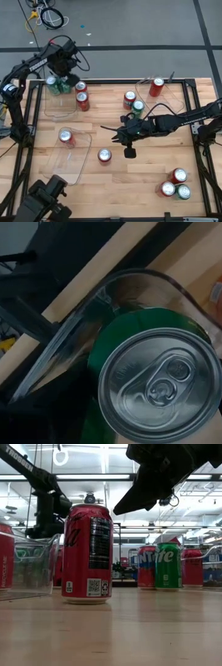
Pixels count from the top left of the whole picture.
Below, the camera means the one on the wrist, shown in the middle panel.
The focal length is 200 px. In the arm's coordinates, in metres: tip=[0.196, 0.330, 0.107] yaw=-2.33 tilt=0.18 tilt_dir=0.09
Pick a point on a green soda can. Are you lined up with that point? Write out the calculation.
Green soda can: at (158, 383)
Going straight down, the gripper lands at: (146, 369)
Error right in the picture ≈ 0.006 m
Error up in the picture ≈ 0.003 m
Picture right, in the arm's axes = (cos(yaw), sin(yaw)) = (cos(-2.33), sin(-2.33)) = (-0.688, -0.725)
Picture up, in the arm's axes = (-sin(yaw), cos(yaw)) = (0.725, -0.688)
Move = error right × picture right + error up × picture up = 0.006 × (-0.688, -0.725) + 0.003 × (0.725, -0.688) = (-0.002, -0.006) m
New position = tip + move = (0.196, 0.330) + (-0.002, -0.006) = (0.194, 0.324) m
Length of the move = √((-0.002)² + (-0.006)²) = 0.006 m
Lined up (within 0.02 m)? 0.006 < 0.02, so yes
